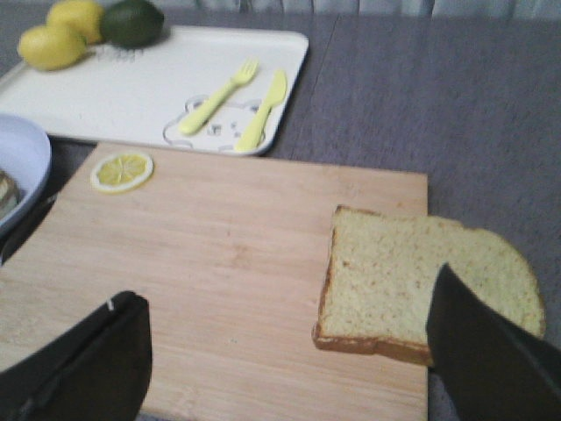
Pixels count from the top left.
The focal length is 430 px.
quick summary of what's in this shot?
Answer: A slice of bread and a lemon slice sit on a board, with yellow utensils and some whole fruit on a white tray behind and dark gripper fingers in the foreground.
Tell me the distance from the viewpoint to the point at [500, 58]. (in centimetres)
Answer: It's about 53.5 centimeters away.
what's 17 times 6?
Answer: It's 102
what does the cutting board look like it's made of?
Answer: It looks like light-colored wood.
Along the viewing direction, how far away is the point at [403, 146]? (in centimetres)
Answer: That's 43.5 centimeters.
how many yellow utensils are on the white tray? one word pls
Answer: Two
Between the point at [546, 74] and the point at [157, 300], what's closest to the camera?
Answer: The point at [157, 300] is in front.
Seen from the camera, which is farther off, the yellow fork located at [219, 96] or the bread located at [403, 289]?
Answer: The farther one is the yellow fork.
